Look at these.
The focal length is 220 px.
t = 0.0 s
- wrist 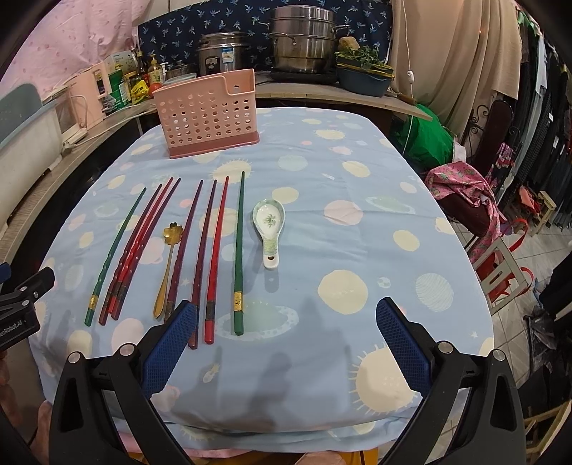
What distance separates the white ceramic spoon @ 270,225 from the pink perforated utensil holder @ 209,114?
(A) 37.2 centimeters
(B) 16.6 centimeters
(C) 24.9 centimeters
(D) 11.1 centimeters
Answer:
(C)
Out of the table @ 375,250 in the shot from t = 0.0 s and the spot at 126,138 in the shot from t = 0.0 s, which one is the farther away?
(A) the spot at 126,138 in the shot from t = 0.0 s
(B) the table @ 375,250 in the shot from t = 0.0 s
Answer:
(A)
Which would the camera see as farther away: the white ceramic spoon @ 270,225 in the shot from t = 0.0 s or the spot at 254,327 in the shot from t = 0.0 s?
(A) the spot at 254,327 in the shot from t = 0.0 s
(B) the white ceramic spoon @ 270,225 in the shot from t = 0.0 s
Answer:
(B)
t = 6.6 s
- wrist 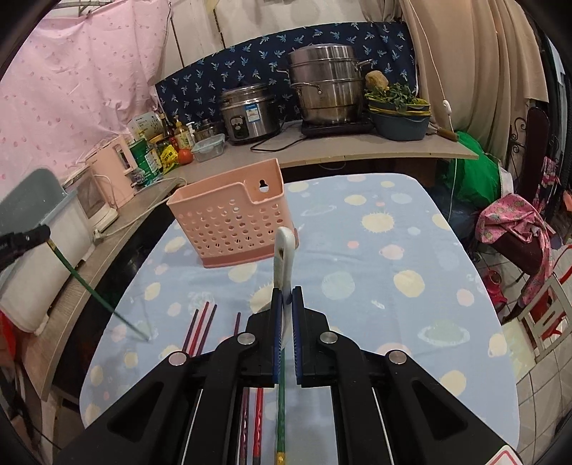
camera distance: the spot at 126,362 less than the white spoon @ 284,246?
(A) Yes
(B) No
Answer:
(B)
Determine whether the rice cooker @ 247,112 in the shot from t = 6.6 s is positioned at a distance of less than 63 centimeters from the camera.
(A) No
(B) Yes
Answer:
(A)
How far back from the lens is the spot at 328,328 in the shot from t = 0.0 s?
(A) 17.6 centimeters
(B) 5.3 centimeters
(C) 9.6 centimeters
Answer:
(A)
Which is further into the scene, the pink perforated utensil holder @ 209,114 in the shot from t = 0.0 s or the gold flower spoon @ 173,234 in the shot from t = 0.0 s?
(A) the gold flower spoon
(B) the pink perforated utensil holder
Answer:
(B)
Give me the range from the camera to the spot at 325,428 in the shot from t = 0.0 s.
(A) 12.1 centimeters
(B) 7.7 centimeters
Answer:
(A)
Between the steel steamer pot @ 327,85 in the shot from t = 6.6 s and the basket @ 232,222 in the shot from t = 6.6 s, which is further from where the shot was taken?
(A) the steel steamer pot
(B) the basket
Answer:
(A)
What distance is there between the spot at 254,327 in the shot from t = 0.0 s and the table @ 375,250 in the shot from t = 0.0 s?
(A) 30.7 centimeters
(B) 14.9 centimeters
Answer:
(B)
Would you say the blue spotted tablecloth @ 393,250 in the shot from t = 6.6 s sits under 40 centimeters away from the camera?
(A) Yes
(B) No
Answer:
(A)
